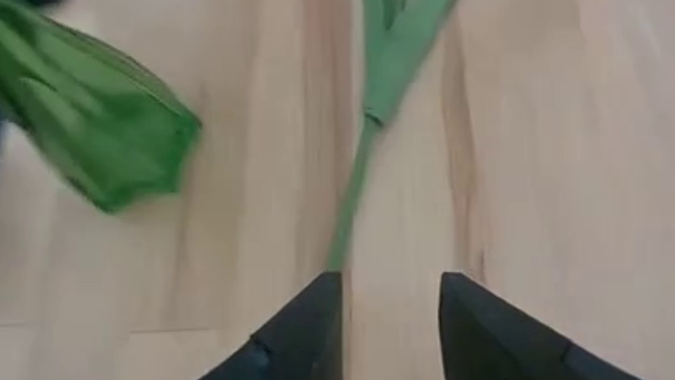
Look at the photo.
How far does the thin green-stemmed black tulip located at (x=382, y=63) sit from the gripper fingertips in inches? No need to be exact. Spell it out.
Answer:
five inches
